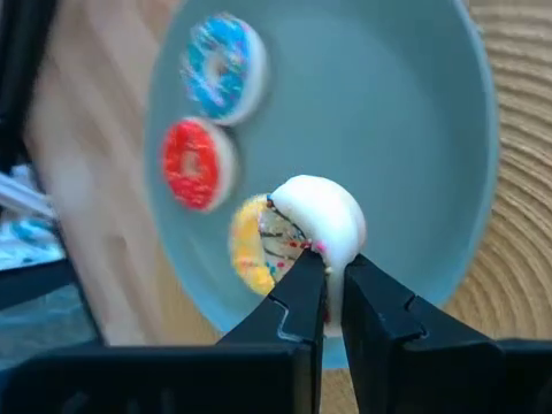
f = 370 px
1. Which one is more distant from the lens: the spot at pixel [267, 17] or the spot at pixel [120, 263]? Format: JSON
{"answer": "spot at pixel [120, 263]"}
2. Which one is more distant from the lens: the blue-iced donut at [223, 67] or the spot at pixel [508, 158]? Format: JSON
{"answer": "blue-iced donut at [223, 67]"}
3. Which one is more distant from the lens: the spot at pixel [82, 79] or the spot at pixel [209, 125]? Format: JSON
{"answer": "spot at pixel [82, 79]"}
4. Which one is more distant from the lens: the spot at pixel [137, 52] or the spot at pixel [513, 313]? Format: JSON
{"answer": "spot at pixel [137, 52]"}
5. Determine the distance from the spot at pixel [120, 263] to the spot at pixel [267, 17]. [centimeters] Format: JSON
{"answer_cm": 22.4}
